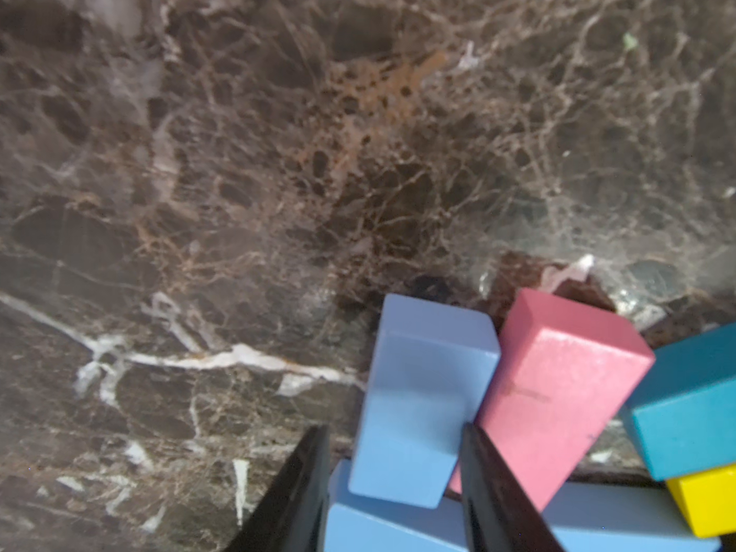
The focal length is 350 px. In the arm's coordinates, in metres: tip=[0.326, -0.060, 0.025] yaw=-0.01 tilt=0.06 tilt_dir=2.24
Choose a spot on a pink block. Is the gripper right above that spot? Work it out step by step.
Pink block: at (561, 387)
Going straight down, the gripper lands at: (395, 442)
Gap right in the image ≈ 0.041 m
Gap up in the image ≈ 0.021 m
Image right, in the arm's axes = (cos(yaw), sin(yaw)) = (cos(-0.01), sin(-0.01)) = (1.000, -0.010)
Image up, in the arm's axes = (-sin(yaw), cos(yaw)) = (0.010, 1.000)
Move = gap right × image right + gap up × image up = 0.041 × (1.000, -0.010) + 0.021 × (0.010, 1.000) = (0.041, 0.021) m
New position = tip + move = (0.326, -0.060) + (0.041, 0.021) = (0.367, -0.039) m
Length of the move = √(0.041² + 0.021²) = 0.046 m
Lined up (within 0.02 m)? 0.046 ≥ 0.02, so no
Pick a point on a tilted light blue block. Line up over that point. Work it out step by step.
Tilted light blue block: at (419, 397)
Going straight down, the gripper lands at: (395, 442)
Gap right in the image ≈ 0.006 m
Gap up in the image ≈ 0.016 m
Image right, in the arm's axes = (cos(yaw), sin(yaw)) = (cos(-0.01), sin(-0.01)) = (1.000, -0.010)
Image up, in the arm's axes = (-sin(yaw), cos(yaw)) = (0.010, 1.000)
Move = gap right × image right + gap up × image up = 0.006 × (1.000, -0.010) + 0.016 × (0.010, 1.000) = (0.006, 0.016) m
New position = tip + move = (0.326, -0.060) + (0.006, 0.016) = (0.332, -0.044) m
Length of the move = √(0.006² + 0.016²) = 0.017 m
Lined up before moving (within 0.02 m)? 0.017 < 0.02, so yes
